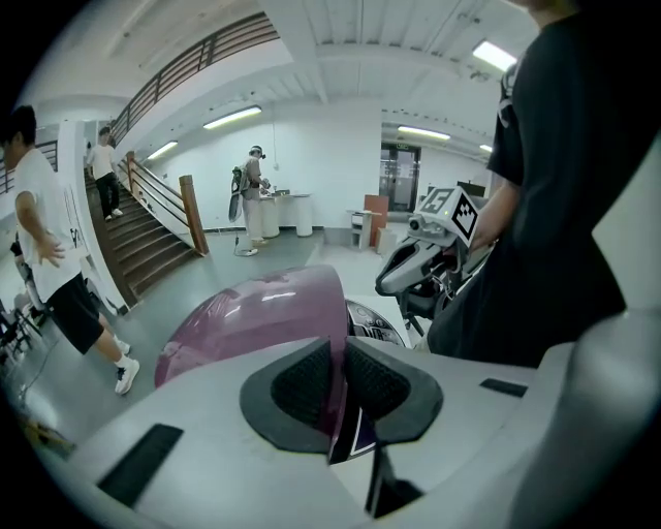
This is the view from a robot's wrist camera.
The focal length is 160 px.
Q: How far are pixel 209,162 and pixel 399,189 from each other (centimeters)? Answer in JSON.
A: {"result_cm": 553}
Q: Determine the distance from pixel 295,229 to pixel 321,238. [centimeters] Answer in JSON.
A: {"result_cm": 72}
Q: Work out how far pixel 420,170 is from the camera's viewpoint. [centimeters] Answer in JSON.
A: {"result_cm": 407}
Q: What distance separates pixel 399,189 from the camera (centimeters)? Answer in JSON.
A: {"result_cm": 485}
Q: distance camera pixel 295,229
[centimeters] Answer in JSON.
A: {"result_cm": 314}
